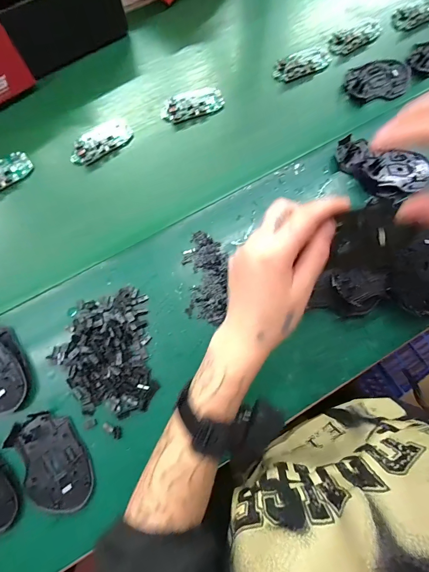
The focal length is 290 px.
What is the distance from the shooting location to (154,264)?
406 mm

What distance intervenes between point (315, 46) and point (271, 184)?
279 millimetres

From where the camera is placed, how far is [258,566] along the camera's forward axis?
0.193m

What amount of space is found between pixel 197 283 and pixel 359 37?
1.671 feet

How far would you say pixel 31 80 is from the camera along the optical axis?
1.504 ft

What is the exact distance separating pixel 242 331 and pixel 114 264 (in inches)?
9.29

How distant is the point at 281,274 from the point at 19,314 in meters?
0.346

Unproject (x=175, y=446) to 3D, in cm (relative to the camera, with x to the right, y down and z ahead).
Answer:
(-3.4, 13.9, 25.5)

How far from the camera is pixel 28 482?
34.2 centimetres

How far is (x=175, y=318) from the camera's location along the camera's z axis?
38.9 cm

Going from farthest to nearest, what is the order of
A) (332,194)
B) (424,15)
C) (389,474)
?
(424,15), (332,194), (389,474)

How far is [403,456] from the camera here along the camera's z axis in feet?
0.772

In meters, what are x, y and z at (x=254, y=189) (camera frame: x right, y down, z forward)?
(0.058, -0.141, 0.432)

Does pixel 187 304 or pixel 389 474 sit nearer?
pixel 389 474

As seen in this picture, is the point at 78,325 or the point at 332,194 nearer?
the point at 78,325

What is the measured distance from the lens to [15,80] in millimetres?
446

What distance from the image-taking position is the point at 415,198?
19.7cm

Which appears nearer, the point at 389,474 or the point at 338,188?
the point at 389,474

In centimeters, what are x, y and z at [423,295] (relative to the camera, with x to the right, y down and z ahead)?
(26.5, 1.2, 37.4)

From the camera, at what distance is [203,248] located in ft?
1.334

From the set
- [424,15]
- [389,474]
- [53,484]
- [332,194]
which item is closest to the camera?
[389,474]

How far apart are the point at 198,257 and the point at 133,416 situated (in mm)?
216

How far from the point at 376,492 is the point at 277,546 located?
81 mm
